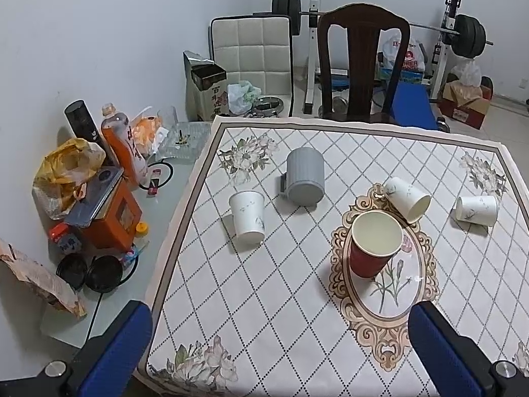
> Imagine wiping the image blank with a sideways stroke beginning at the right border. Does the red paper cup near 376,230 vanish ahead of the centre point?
yes
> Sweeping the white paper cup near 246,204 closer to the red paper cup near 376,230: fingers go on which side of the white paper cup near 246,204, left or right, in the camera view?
left
